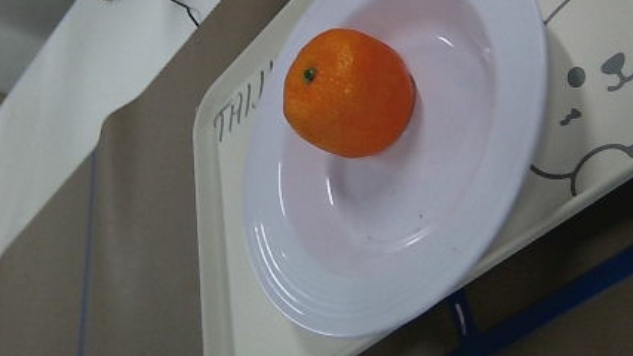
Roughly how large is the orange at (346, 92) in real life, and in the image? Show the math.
Real size ≈ 7.3 cm
Edge pixels: (291, 64), (406, 122)
Apparent size = √((406 - 291)² + (122 - 64)²) = 129 px
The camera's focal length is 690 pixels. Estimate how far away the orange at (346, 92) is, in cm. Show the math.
Depth = focal length · real size / apparent size = 690 · 7.3 / 129 = 39.0 cm
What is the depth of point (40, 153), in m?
1.239
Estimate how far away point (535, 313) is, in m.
0.292
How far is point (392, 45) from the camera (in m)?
0.418
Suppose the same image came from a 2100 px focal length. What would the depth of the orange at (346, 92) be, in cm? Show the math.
Depth = focal length · real size / apparent size = 2100 · 7.3 / 129 = 118.8 cm
